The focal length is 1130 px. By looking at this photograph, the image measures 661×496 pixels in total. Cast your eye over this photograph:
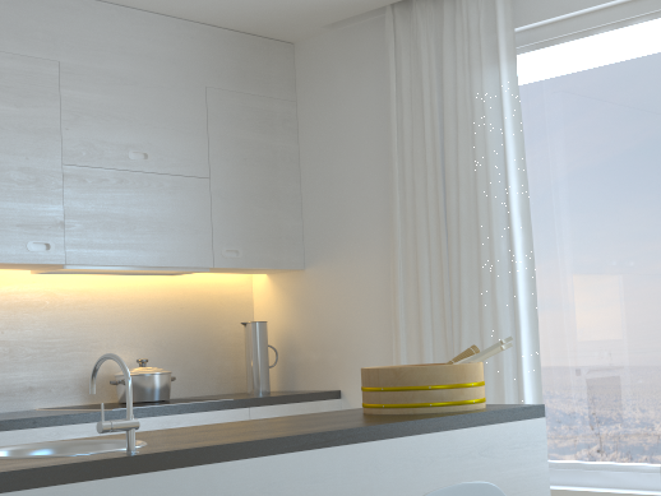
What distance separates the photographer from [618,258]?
456 centimetres

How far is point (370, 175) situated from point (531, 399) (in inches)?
53.5

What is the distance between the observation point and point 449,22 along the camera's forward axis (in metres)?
4.98

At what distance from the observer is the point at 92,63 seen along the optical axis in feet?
15.8

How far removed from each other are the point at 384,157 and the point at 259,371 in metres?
1.22

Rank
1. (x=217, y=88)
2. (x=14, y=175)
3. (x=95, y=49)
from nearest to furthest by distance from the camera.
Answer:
(x=14, y=175) < (x=95, y=49) < (x=217, y=88)

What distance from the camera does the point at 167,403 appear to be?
15.6ft

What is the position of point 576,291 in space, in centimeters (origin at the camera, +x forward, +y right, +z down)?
(468, 101, 18)

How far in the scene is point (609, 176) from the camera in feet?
15.1

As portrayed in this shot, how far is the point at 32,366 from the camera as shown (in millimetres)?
4890

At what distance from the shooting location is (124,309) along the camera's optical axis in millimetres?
5275

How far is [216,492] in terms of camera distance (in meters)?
2.49

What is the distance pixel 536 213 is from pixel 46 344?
221cm

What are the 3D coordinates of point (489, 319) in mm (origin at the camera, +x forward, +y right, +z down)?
(4741, 663, 299)

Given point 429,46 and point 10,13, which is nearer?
point 10,13

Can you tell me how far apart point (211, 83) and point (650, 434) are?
8.20 ft

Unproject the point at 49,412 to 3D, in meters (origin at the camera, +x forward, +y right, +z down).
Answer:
(4.56, -1.15, 0.67)

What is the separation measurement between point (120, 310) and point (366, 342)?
1.17 m

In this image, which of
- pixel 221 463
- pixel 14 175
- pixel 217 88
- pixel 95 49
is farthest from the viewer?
pixel 217 88

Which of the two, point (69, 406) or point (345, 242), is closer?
point (69, 406)

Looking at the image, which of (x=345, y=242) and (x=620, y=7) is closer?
(x=620, y=7)

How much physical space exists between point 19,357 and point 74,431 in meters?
0.67

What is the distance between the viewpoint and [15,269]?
4734 mm
